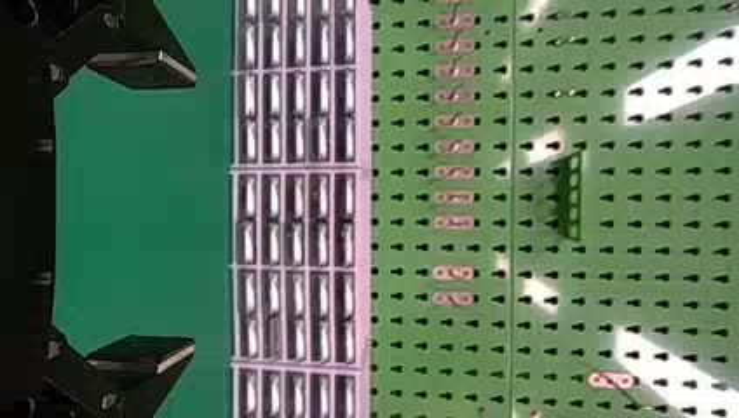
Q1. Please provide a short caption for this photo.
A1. Gripper beside a compartment grid and green perforated panel

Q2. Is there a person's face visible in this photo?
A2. No, there is not.

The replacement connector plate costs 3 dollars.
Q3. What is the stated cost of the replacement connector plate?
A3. The replacement connector plate costs 3 dollars.

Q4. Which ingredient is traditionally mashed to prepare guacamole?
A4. Avocado

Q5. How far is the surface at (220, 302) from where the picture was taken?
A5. 61.0 cm

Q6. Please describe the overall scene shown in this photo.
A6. Two dark gripper fingers extend from the left edge over a plain green surface. Beside them is a pale pink or lilac grid of compartments with shiny contents, followed by a green panel with rows of dark holes. Small pinkish pieces form a column on the panel, and bright reflections appear on the right.

